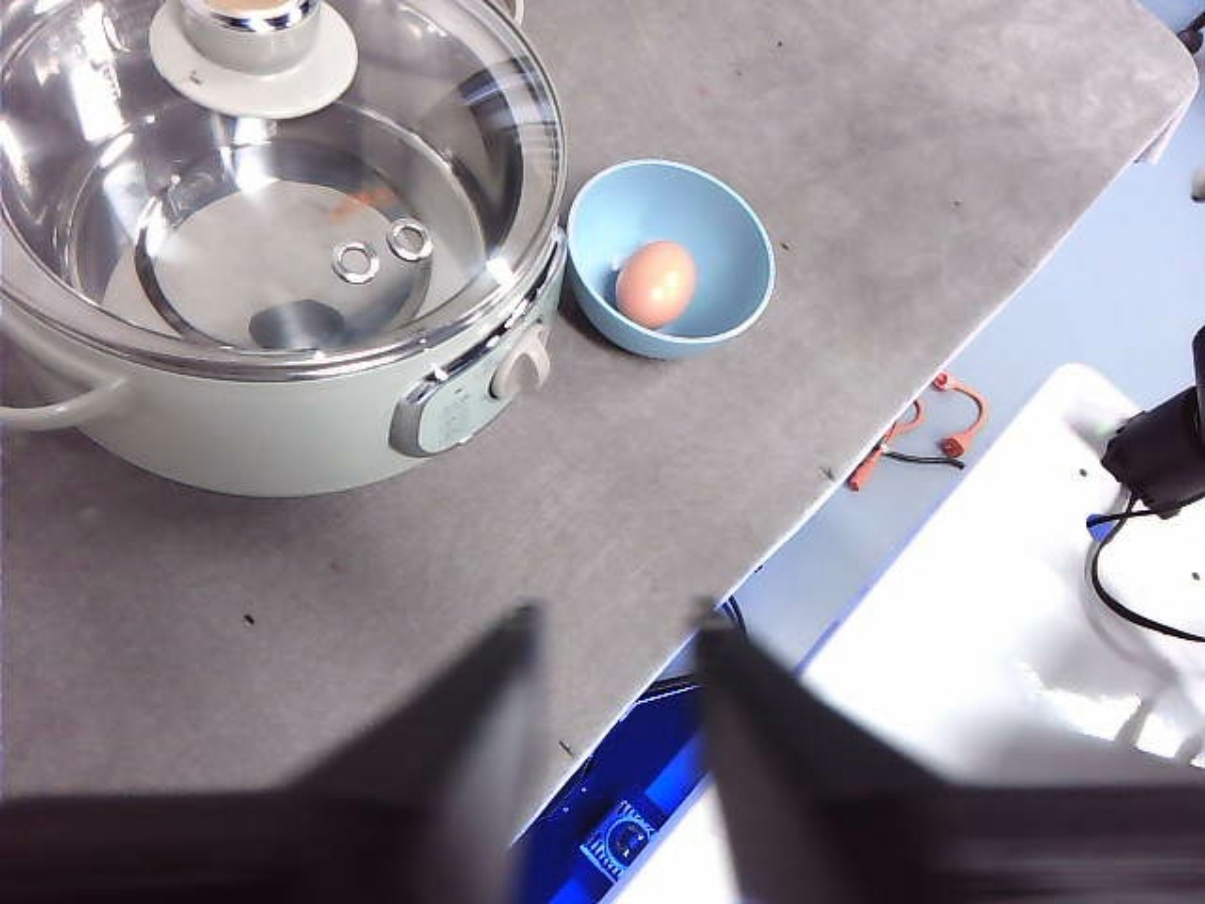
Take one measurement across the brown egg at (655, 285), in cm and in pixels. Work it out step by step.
True size ≈ 4.6 cm
Opposite edges: (616, 285), (695, 285)
Apparent size = 695 - 616 = 79 px
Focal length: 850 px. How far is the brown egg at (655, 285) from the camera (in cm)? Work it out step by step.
Distance from the camera = focal length · true size / apparent size = 850 · 4.6 / 79 = 49.5 cm
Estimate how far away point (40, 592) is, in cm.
37.6
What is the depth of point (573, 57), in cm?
57.8
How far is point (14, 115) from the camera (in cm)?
32.5
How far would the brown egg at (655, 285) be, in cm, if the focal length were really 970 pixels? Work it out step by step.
Distance from the camera = focal length · true size / apparent size = 970 · 4.6 / 79 = 56.5 cm
